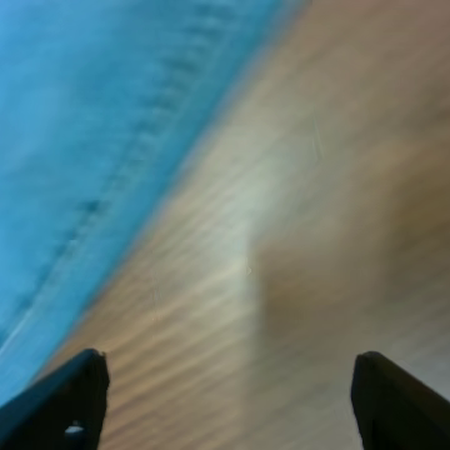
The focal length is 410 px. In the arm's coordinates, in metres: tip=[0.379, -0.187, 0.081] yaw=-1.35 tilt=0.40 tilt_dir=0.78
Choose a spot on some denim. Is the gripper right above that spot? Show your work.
Denim: at (5, 173)
Where the gripper would land: (273, 284)
Error right in the picture ~ -0.142 m
Error up in the picture ~ 0.049 m
Picture right, in the arm's axes = (cos(yaw), sin(yaw)) = (cos(-1.35), sin(-1.35)) = (0.219, -0.976)
Picture up, in the arm's axes = (-sin(yaw), cos(yaw)) = (0.976, 0.219)
Move = error right * picture right + error up * picture up = -0.142 * (0.219, -0.976) + 0.049 * (0.976, 0.219) = (0.017, 0.149) m
Goal = tip + move = (0.379, -0.187) + (0.017, 0.149) = (0.396, -0.038) m
Length of the move = sqrt(0.017**2 + 0.149**2) = 0.150 m
Lined up (within 0.02 m)? 0.150 >= 0.02, so no
